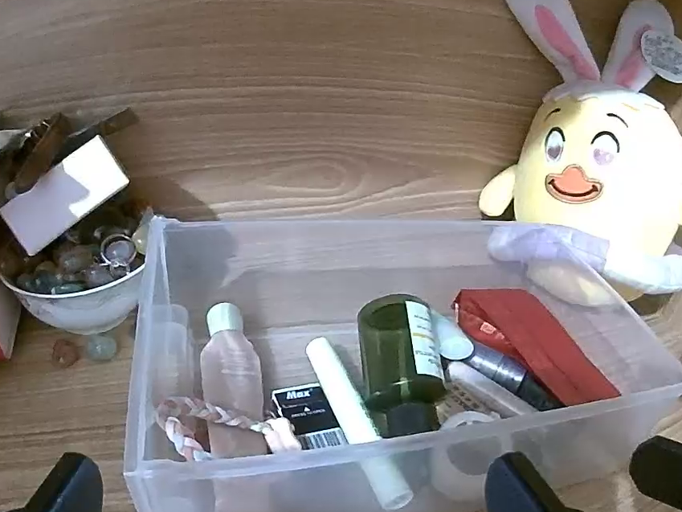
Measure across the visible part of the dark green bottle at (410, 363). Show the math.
Actual span ≈ 4.1 cm
Edges: (361, 369), (442, 360)
Span in pixels = √((442 - 361)² + (369 - 360)²) = 81 px
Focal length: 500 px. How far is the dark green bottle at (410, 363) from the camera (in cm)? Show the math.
Distance = focal length · actual span / span in pixels = 500 · 4.1 / 81 = 25.3 cm
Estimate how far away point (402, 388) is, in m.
0.229
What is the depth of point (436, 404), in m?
0.245
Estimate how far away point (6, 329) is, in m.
0.261
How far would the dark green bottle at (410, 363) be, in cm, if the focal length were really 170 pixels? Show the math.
Distance = focal length · actual span / span in pixels = 170 · 4.1 / 81 = 8.6 cm
